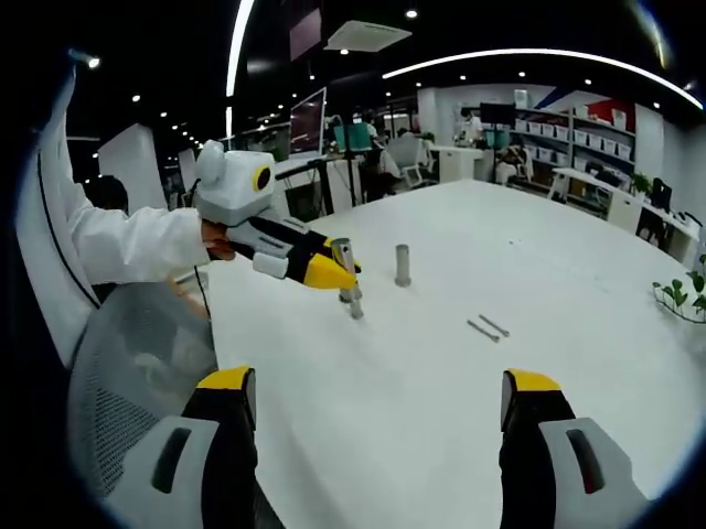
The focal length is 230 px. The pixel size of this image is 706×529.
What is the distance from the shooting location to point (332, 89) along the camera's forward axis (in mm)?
1600

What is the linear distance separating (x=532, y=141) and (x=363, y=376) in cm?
582.3

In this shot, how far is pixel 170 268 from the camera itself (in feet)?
0.65

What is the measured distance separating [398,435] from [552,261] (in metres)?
0.44

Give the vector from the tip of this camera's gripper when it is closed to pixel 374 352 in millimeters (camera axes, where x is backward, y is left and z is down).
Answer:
(-139, -4, 35)

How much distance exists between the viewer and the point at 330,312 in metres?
0.33

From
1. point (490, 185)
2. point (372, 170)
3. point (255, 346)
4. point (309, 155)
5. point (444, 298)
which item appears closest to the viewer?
point (255, 346)

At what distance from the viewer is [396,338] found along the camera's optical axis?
279mm

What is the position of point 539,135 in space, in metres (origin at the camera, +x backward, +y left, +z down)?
(-3.429, -3.772, -2.949)

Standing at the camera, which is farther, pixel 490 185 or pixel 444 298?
pixel 490 185

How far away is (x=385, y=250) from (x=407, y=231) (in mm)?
103

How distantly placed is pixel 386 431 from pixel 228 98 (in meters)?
5.71

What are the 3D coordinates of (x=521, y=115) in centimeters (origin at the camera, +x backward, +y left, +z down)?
(-355.6, -347.2, -349.3)

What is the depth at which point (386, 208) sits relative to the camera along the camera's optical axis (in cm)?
70.8

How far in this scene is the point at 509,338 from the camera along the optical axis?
0.25 m

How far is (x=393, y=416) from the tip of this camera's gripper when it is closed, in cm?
10.5

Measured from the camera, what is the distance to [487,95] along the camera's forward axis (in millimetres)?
3849

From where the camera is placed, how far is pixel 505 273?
36.3cm

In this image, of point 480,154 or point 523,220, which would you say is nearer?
point 523,220

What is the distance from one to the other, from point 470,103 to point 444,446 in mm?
6306

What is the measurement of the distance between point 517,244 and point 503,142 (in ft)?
13.61

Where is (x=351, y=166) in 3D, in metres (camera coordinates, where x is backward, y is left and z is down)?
(-1.900, 0.139, -0.894)

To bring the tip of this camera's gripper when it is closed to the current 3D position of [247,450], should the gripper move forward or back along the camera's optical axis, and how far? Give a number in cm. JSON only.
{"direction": "back", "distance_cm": 6.6}

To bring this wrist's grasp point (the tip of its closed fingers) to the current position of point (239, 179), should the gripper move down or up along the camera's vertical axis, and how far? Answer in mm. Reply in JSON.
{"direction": "up", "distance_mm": 142}

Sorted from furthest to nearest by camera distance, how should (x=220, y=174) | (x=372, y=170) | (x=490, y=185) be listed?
(x=372, y=170)
(x=490, y=185)
(x=220, y=174)

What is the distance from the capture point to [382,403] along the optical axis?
0.20m

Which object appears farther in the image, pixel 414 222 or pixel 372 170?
pixel 372 170
